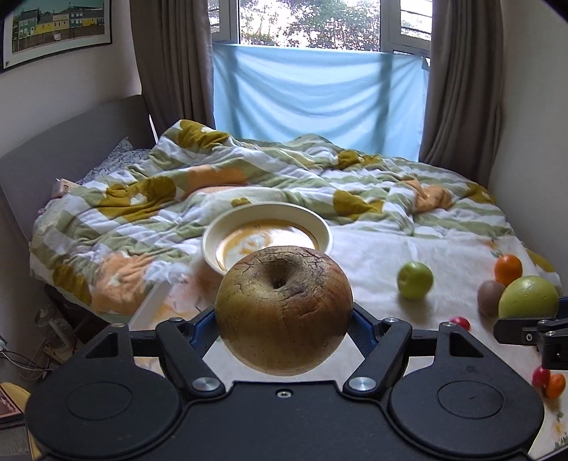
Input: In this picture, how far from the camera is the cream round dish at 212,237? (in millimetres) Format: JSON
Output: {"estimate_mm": 407}
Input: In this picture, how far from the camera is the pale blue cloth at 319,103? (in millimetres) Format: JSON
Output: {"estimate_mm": 1373}
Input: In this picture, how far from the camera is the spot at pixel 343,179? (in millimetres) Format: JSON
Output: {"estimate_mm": 1036}
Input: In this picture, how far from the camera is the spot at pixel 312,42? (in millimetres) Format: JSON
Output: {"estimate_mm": 1171}
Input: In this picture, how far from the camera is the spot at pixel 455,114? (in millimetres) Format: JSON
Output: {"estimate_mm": 1061}
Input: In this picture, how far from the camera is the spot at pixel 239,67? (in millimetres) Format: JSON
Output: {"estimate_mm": 1304}
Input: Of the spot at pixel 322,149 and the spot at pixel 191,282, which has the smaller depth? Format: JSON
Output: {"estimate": "spot at pixel 191,282"}
